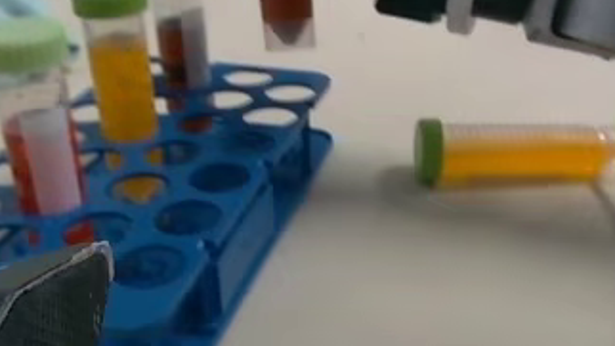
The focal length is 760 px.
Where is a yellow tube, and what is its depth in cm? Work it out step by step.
Location: (533, 150)
Edge pixels: (413, 153), (613, 161)
Apparent size = sqrt((613 - 413)**2 + (161 - 153)**2) = 200 px
Real size ~ 10.8 cm
Distance from the camera = focal length * real size / apparent size = 760 * 10.8 / 200 = 41.0 cm
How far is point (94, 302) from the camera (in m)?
0.096
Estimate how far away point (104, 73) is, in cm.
34.8
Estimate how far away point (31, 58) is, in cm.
27.2
